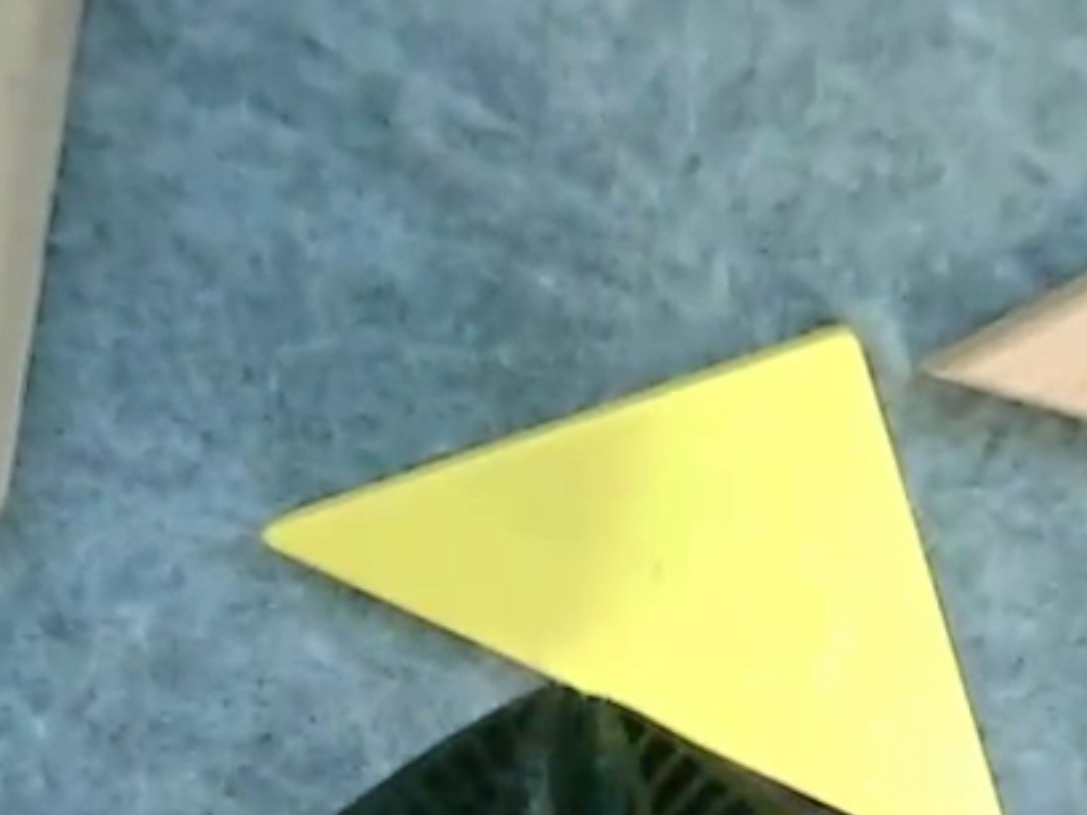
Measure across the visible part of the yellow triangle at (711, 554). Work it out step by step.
True size ≈ 4.6 cm
Edge pixels: (640, 709), (812, 337)
Size in pixels = sqrt((812 - 640)^2 + (709 - 337)^2) = 410 px
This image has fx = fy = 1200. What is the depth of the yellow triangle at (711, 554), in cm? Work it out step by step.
Depth = focal length * true size / size in pixels = 1200 * 4.6 / 410 = 13.5 cm
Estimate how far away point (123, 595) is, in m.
0.142
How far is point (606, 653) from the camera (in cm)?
13.4
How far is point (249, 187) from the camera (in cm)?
13.1
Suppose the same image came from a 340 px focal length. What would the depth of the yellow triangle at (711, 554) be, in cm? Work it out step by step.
Depth = focal length * true size / size in pixels = 340 * 4.6 / 410 = 3.8 cm
